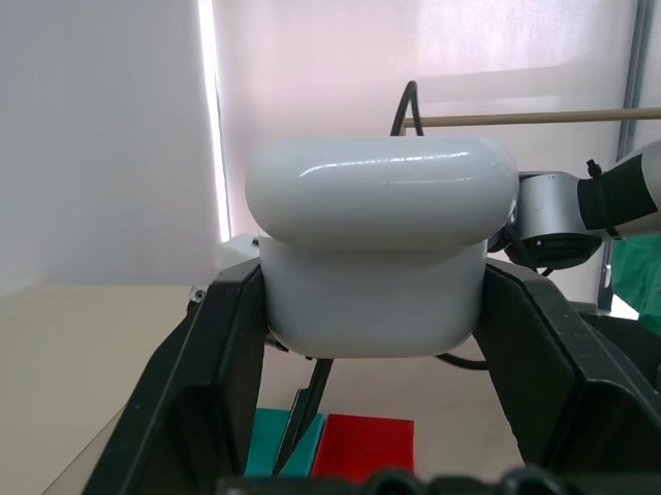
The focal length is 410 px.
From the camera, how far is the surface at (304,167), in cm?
7.3
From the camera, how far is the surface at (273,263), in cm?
8.7
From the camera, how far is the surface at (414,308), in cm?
8.7
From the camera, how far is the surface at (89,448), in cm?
34.0
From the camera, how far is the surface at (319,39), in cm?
114.3
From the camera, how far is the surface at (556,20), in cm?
103.8
